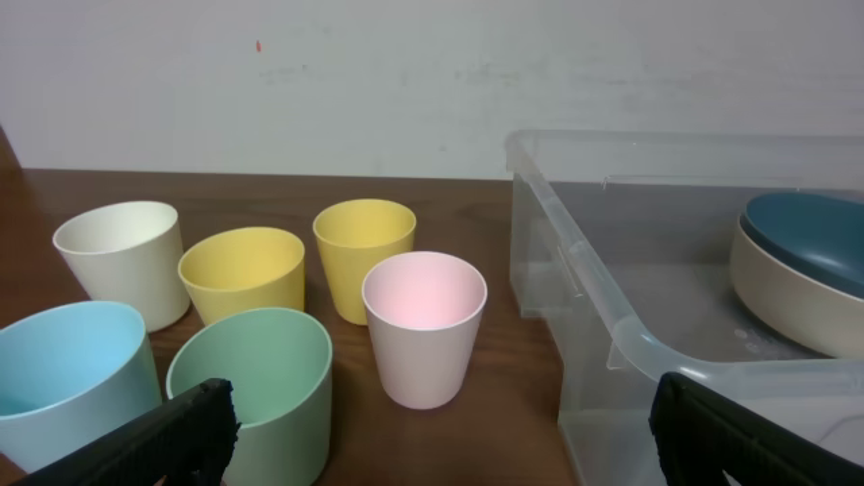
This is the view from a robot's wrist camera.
If every pixel's x were replaced by width minus x, which side would the dark blue bowl at (805, 227) land on, left or right?
=> left
True or false: from the camera, it is false that the mint cup at (265, 350) is right of the pink cup at (424, 285)?
=> true
A lid slides in horizontally and hides the mint cup at (265, 350) only after hiding the pink cup at (424, 285). From which side of the image does it enter: right or left?
=> right
